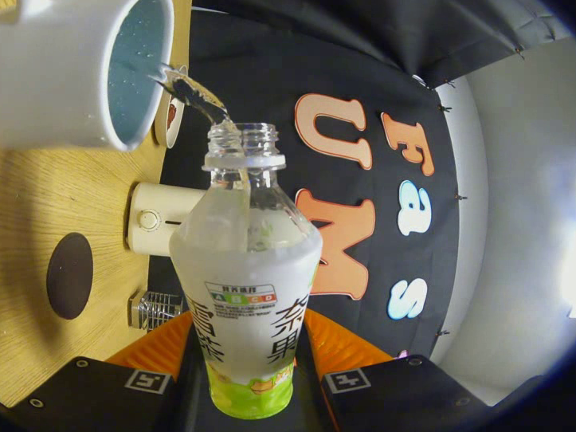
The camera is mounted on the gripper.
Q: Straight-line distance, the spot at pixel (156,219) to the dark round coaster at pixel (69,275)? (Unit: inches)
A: They're about 6.2 in apart.
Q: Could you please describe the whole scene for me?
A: A gripper is holding an open plastic bottle while liquid streams between it and a white cup. A wooden surface with a dark round patch is on the left, along with a few other items. Large decorative letters hang on a dark backdrop to the right.
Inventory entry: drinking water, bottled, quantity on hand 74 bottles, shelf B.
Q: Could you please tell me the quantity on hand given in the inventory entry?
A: 74 bottles
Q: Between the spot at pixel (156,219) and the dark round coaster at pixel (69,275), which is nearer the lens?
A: The dark round coaster is nearer the lens.
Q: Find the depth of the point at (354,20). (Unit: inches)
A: 26.9 in from the camera.
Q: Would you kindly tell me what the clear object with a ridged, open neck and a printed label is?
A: It is a plastic bottle with its cap off.
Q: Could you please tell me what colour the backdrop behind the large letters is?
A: The backdrop is black.
